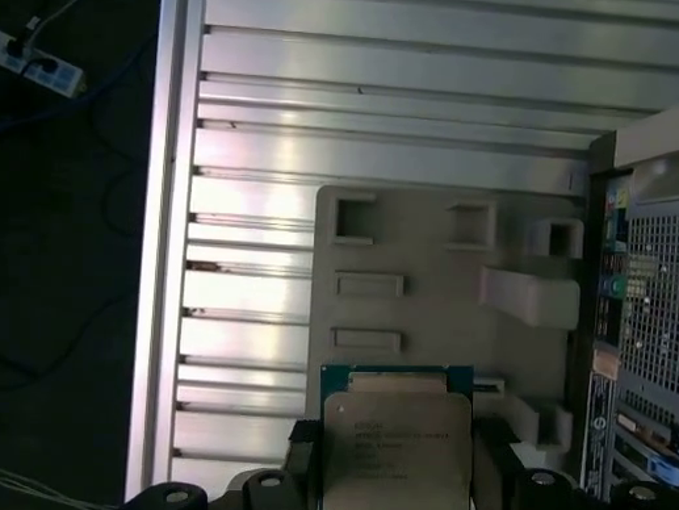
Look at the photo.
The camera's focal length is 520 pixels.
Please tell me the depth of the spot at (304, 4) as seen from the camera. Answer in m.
0.435 metres
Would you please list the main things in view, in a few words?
Processor, gripper, grey fixture, grooved metal table, computer, power strip, cables
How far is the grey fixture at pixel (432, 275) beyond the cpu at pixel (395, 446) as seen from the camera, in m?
0.282 metres
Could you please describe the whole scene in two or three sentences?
A black gripper is at a computer processor, above a silvery metal work surface with long parallel grooves. A grey fixture with raised slots rests on the surface, and part of an open computer with a perforated metal panel is visible on the right. On the left, a power strip and some cables lie on a dark floor.
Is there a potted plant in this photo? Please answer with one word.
No
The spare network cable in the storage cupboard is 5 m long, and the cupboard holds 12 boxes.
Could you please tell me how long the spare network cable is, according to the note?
5 m
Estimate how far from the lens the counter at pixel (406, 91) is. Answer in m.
0.437 metres
